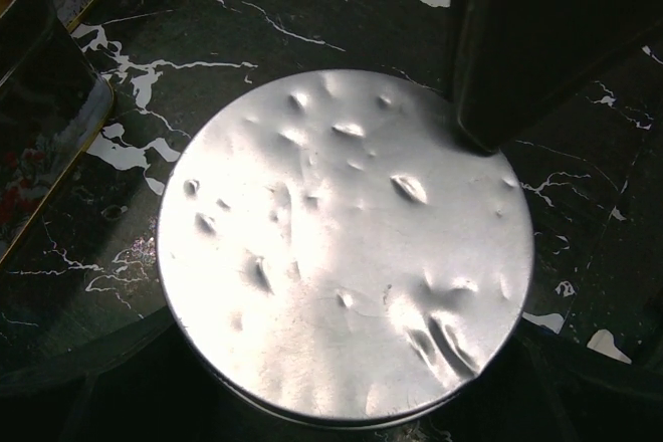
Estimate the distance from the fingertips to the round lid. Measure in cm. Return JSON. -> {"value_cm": 6.1}
